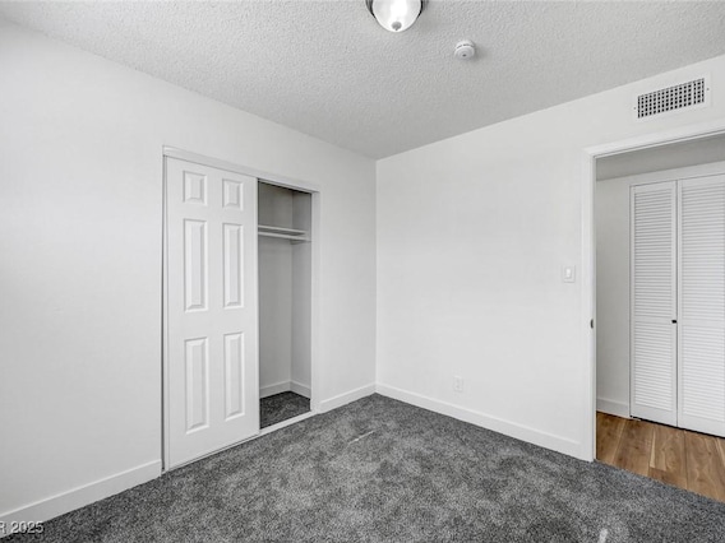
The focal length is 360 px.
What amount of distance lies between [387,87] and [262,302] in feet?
8.01

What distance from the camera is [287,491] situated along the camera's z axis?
2.12 m

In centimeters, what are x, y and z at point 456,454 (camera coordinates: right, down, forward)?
(67, 130, 249)

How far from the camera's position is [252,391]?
2816 mm

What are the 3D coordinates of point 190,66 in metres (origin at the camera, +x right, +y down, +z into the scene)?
(-1.03, -1.23, 2.20)

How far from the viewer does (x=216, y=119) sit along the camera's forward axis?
2610 millimetres

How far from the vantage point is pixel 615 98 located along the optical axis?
7.43ft

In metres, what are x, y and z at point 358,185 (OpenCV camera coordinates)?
(-0.03, -0.88, 3.66)

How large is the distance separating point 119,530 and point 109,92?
2.38 meters

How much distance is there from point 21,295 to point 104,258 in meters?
0.39

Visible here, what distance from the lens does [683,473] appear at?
2.21 m

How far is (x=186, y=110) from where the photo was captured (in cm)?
247

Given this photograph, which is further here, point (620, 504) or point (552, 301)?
point (552, 301)

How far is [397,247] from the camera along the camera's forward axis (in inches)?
143

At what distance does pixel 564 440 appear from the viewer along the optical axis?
8.11 ft

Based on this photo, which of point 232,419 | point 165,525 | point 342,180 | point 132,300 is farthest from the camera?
point 342,180

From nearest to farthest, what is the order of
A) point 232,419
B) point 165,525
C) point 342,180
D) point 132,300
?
point 165,525 → point 132,300 → point 232,419 → point 342,180

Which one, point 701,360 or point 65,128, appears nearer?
point 65,128

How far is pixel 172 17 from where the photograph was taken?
1.78m

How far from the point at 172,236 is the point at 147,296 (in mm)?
414

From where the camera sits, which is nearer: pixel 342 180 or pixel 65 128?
pixel 65 128

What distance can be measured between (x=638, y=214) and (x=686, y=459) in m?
2.04

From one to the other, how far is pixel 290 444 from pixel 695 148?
3.72m
